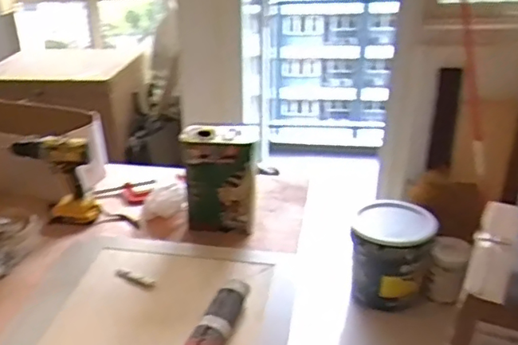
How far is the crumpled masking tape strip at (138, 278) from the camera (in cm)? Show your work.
Edge pixels: (115, 271), (155, 286)
Real size ≈ 8.7 cm
Size in pixels = √((155 - 115)² + (286 - 271)²) = 43 px
Focal length ≈ 570 px
Depth = focal length · real size / size in pixels = 570 · 8.7 / 43 = 115.3 cm
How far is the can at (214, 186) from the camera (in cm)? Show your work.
Edge pixels: (218, 124), (218, 231)
Real size ≈ 24.1 cm
Size in pixels = 231 - 124 = 107 px
Depth = focal length · real size / size in pixels = 570 · 24.1 / 107 = 128.4 cm
